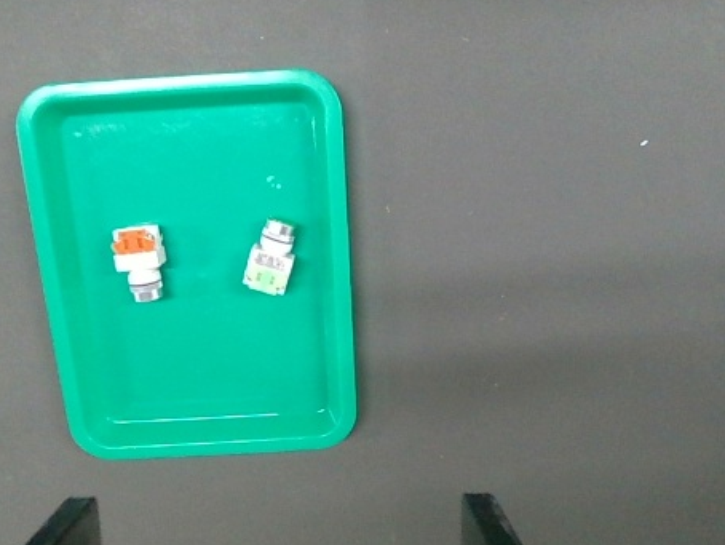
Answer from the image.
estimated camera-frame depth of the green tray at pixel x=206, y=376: 22.4 inches
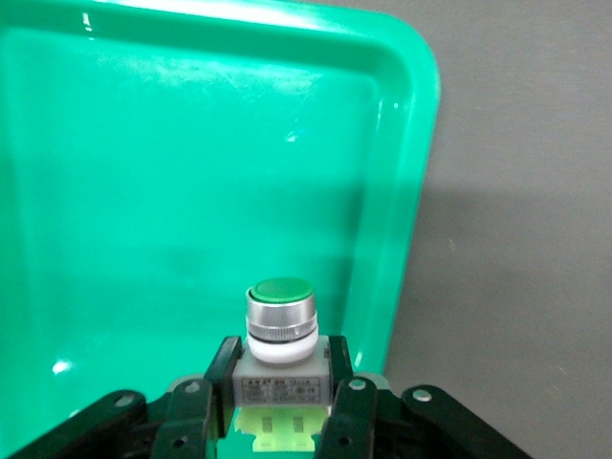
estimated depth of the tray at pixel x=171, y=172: 8.8 inches
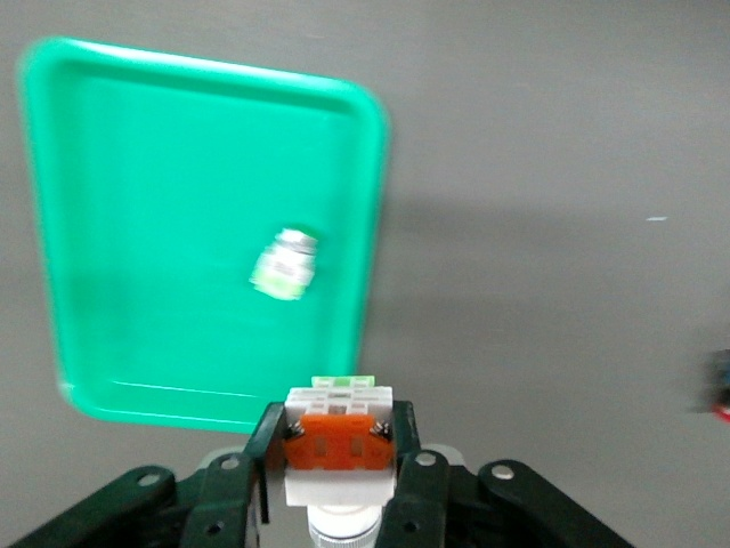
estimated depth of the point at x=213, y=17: 12.9 inches
